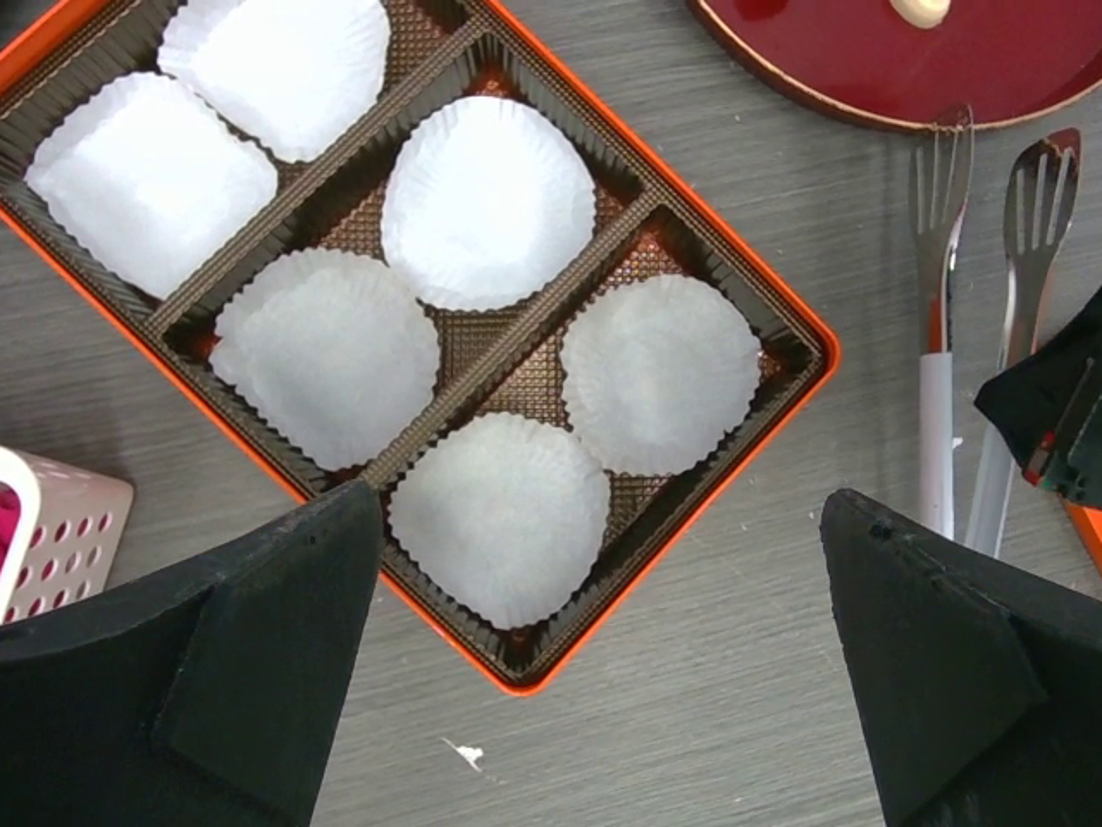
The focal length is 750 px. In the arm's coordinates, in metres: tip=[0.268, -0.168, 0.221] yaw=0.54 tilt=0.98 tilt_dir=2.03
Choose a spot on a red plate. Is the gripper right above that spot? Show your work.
Red plate: pixel (1020, 55)
Where the gripper would land: (553, 501)
Offset right in the image ~ 0.243 m
Offset up in the image ~ 0.231 m
Image right, in the arm's axes = (cos(yaw), sin(yaw)) = (cos(0.54), sin(0.54)) = (0.858, 0.514)
Image up, in the arm's axes = (-sin(yaw), cos(yaw)) = (-0.514, 0.858)
Move = offset right * image right + offset up * image up = 0.243 * (0.858, 0.514) + 0.231 * (-0.514, 0.858) = (0.090, 0.323) m
New position = tip + move = (0.268, -0.168) + (0.090, 0.323) = (0.358, 0.155) m
Length of the move = sqrt(0.090**2 + 0.323**2) = 0.335 m
Lined up (within 0.02 m)? 0.335 >= 0.02, so no
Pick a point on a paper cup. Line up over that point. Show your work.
Paper cup: pixel (491, 197)
Where the gripper would land: (553, 501)
Offset right in the image ~ -0.030 m
Offset up in the image ~ 0.141 m
Image right, in the arm's axes = (cos(yaw), sin(yaw)) = (cos(0.54), sin(0.54)) = (0.858, 0.514)
Image up, in the arm's axes = (-sin(yaw), cos(yaw)) = (-0.514, 0.858)
Move = offset right * image right + offset up * image up = -0.030 * (0.858, 0.514) + 0.141 * (-0.514, 0.858) = (-0.098, 0.106) m
New position = tip + move = (0.268, -0.168) + (-0.098, 0.106) = (0.170, -0.062) m
Length of the move = sqrt((-0.098)**2 + 0.106**2) = 0.144 m
Lined up before the move (within 0.02 m)? 0.144 >= 0.02, so no
